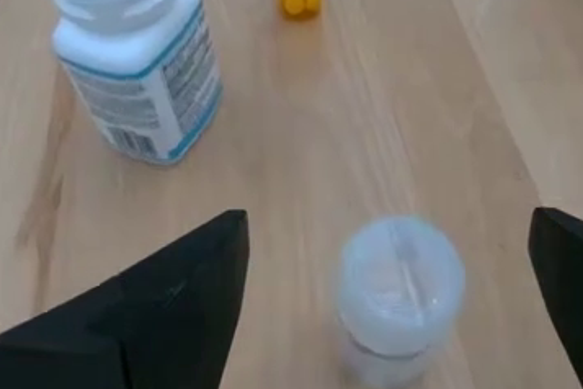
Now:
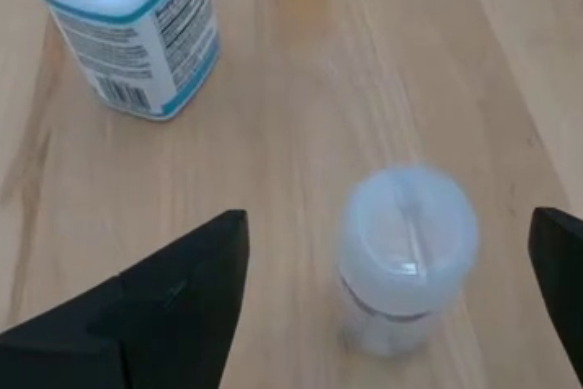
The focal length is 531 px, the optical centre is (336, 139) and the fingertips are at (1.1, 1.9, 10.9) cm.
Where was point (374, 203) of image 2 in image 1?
[372, 250]
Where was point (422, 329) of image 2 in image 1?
[416, 367]
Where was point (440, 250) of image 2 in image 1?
[433, 295]
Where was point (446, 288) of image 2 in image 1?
[439, 329]
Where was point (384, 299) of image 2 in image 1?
[380, 340]
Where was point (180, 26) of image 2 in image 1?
[185, 78]
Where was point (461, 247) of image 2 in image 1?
[452, 291]
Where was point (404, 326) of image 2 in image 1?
[399, 364]
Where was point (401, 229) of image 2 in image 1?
[396, 275]
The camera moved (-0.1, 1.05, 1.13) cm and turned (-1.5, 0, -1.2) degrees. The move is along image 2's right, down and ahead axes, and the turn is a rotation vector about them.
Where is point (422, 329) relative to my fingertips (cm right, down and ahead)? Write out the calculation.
In image 1: (416, 367)
Lens distortion: small, but the shift is too small to rely on once the turn is undone
Depth ≈ 14.6 cm
Right of the camera = (x - centre x) · depth / focal length = (422 - 336) · 14.6 / 531 = 2.4 cm
Down from the camera = (y - centre y) · depth / focal length = (329 - 139) · 14.6 / 531 = 5.2 cm
From the fingertips = (right, down, depth) - fingertips = (2.4, 5.2, 14.6) - (1.1, 1.9, 10.9) = (1.3, 3.3, 3.7) cm
Is that point where the fingertips would close? no
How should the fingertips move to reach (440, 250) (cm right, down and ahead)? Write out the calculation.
In image 1: (433, 295)
Lens distortion: small
Without the rotation = (433, 295) rotated by (1.5, 0, 1.2) degrees = (429, 282)
Disparity in y = 282 - 250 = 32 px
Pixels from centre = 282 - 139 = 143 px
Depth = (focal length · move down - pixels from centre · move ahead) / disparity = (531 · 1.05 - 143 · 1.13) / 32 = (557.55 - 161.59) / 32 = 395.96 / 32 = 12.4 cm
Right of the camera = (x - centre x) · depth / focal length = (440 - 336) · 12.4 / 531 = 2.4 cm
Down from the camera = (y - centre y) · depth / focal length = (250 - 139) · 12.4 / 531 = 2.6 cm
From the fingertips = (right, down, depth) - fingertips = (2.4, 2.6, 12.4) - (1.1, 1.9, 10.9) = (1.3, 0.7, 1.5) cm
Is that point where the fingertips would close? maybe
